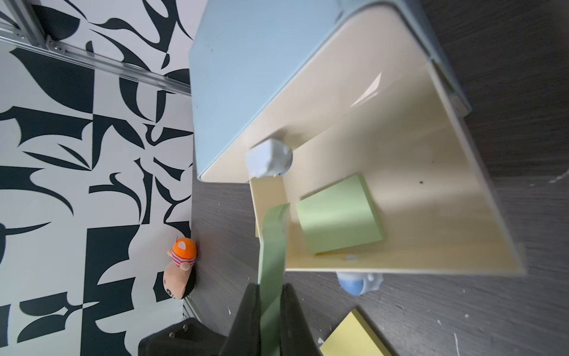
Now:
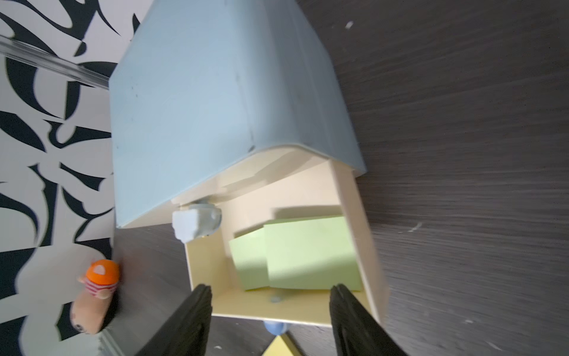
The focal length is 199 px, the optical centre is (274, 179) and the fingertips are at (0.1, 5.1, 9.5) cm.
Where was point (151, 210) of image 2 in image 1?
[228, 148]
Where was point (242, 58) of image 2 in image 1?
out of view
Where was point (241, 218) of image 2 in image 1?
[309, 181]
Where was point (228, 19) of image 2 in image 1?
out of view
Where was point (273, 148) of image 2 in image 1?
[366, 8]
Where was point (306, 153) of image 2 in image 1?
[404, 34]
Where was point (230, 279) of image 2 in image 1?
[297, 246]
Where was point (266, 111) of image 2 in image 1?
out of view
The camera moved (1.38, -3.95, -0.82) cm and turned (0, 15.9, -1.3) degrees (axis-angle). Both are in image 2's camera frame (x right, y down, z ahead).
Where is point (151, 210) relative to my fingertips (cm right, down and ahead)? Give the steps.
Same point in image 1: (228, 148)
Lens distortion: small, but non-square pixels can throw off triangulation
Estimated depth ~ 13.4 cm
Right of the camera ~ -8.2 cm
Down from the camera ~ 1.9 cm
From the fingertips = (right, down, depth) - fingertips = (-8.2, 1.9, 13.4) - (0.1, 5.1, 9.5) = (-8.3, -3.2, 3.9) cm
Is that point where the fingertips would close? no
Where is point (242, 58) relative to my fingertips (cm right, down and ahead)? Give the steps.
Same point in image 1: out of view, so can't triangulate
Estimated depth ~ 8.8 cm
Right of the camera ~ -1.4 cm
Down from the camera ~ -5.0 cm
From the fingertips = (right, down, depth) - fingertips = (-1.4, -5.0, 8.8) - (0.1, 5.1, 9.5) = (-1.5, -10.1, -0.7) cm
Is that point where the fingertips would close? no
